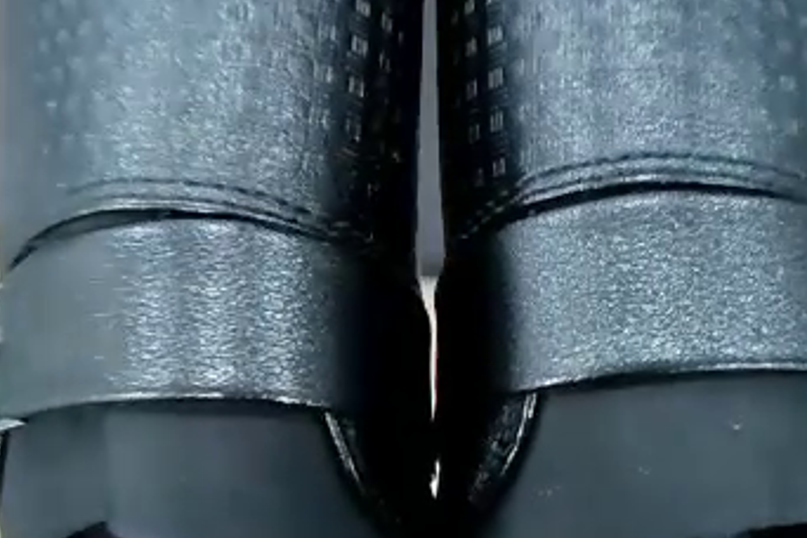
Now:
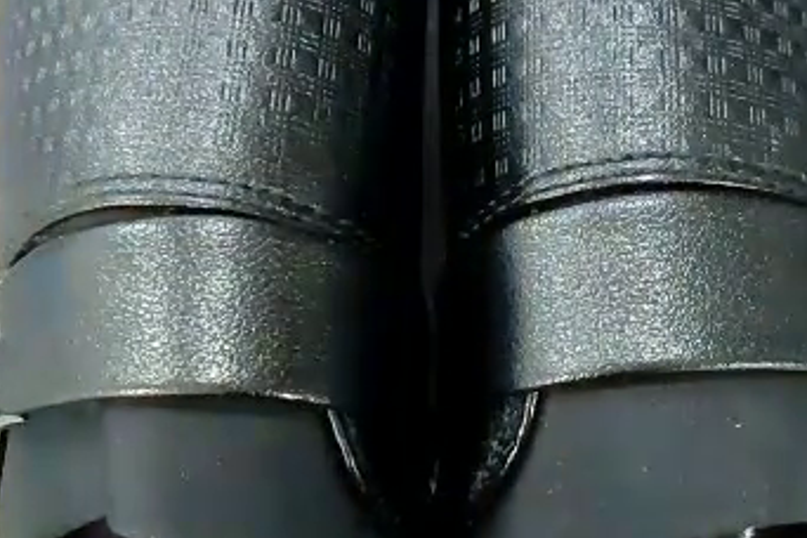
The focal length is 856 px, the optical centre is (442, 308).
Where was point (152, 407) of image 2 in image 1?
moved
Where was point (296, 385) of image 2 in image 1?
moved
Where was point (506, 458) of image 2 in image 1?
on the gripper
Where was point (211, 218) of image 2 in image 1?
moved
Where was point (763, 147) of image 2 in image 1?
moved
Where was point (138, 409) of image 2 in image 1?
moved
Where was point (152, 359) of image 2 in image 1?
moved
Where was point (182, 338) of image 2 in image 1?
moved
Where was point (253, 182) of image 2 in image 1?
moved
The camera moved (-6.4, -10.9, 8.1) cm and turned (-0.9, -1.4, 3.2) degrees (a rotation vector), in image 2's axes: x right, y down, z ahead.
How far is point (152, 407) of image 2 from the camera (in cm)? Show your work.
Same point in image 1: it moved, so can't triangulate
Depth ~ 9.6 cm
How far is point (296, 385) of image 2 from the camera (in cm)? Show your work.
Same point in image 1: it moved, so can't triangulate
Depth ~ 9.9 cm
